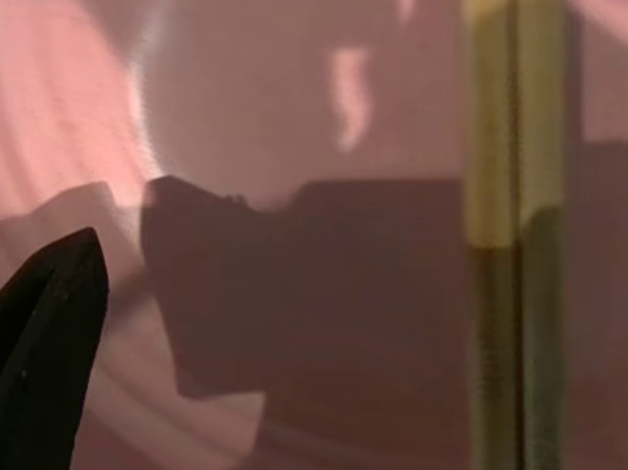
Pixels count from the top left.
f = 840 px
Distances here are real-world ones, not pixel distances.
Distance from the spot at pixel column 360, row 307 to the spot at pixel column 236, row 390? Tell me briefly. Answer: About 0.027 m, straight-line.
Quick check: how far is the spot at pixel column 225, row 413 from the spot at pixel column 111, row 79? Answer in a sentence. Answer: I'd say 0.062 m.
Estimate, in the real 3D scene, the distance from the spot at pixel column 582, row 81 to the spot at pixel column 582, row 9. Tell me briefly. Answer: About 0.012 m, straight-line.
What depth does the camera see the spot at pixel column 582, row 81 at? Tell me briefly. Answer: About 0.149 m from the camera.
Are the camera and the spot at pixel column 111, row 79 more than 0.21 m apart? Answer: No
The spot at pixel column 143, row 376 is how far from the camera? Tell me briefly. Answer: About 0.149 m from the camera.
If I'm looking through this camera, how far away is the spot at pixel column 360, row 307? Answer in a sentence. Answer: The spot at pixel column 360, row 307 sits about 0.152 m away.
For this image, determine the depth of the spot at pixel column 582, row 9. Tell me briefly. Answer: Looks like 0.147 m.
